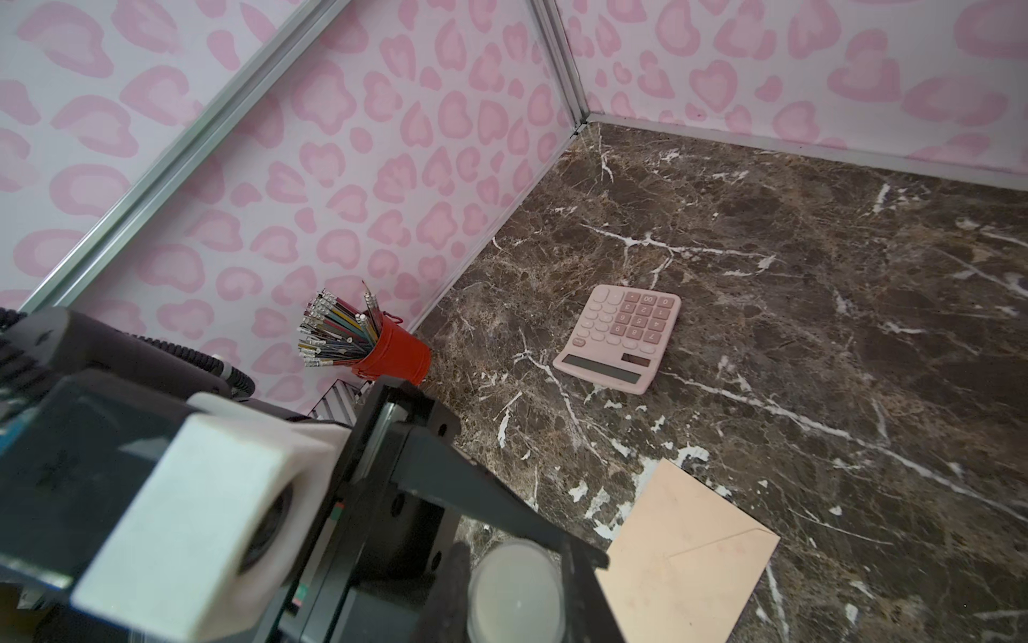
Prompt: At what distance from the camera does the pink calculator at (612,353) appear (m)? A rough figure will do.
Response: Estimated at 0.44m.

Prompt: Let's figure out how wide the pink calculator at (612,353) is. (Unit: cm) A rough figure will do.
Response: I'd estimate 12cm.

